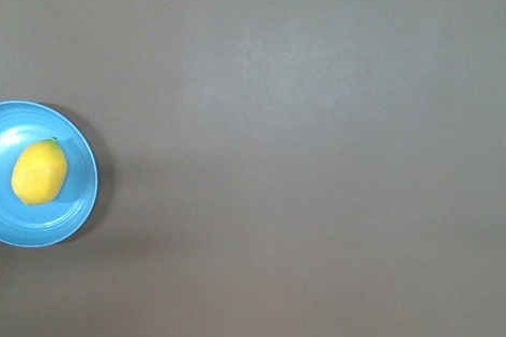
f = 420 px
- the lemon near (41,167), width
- I'd say 0.06 meters.
